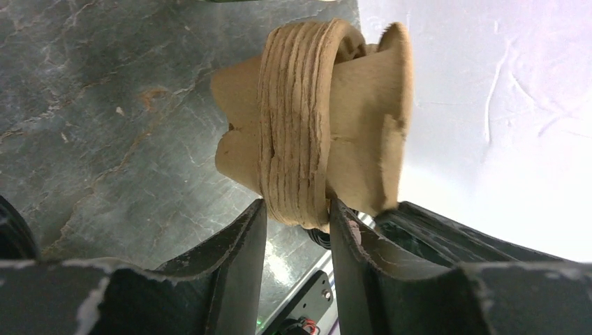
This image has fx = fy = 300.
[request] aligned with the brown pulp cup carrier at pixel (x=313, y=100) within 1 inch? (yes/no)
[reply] no
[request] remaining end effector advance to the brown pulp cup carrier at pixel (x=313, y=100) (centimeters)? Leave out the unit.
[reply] 1.9
